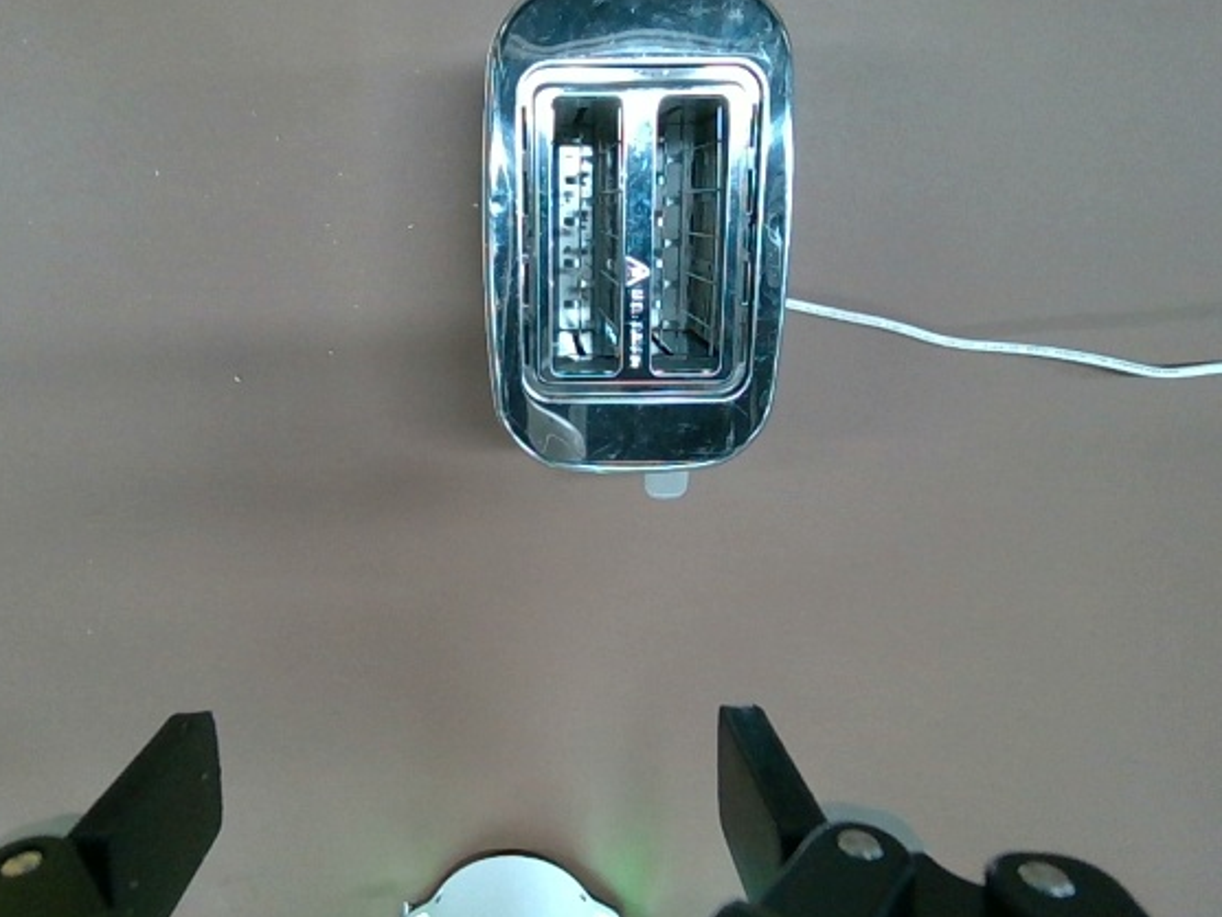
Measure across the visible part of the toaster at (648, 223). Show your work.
Real size ≈ 15.3 cm
Endpoints: (483, 223), (790, 223)
Size in pixels = 790 − 483 = 307 px
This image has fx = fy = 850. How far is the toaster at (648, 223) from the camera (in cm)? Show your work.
Depth = focal length × real size / size in pixels = 850 × 15.3 / 307 = 42.4 cm
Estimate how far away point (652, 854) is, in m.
0.714
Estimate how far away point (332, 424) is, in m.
0.629
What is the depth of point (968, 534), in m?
0.642
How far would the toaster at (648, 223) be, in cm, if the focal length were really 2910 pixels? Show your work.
Depth = focal length × real size / size in pixels = 2910 × 15.3 / 307 = 145.0 cm
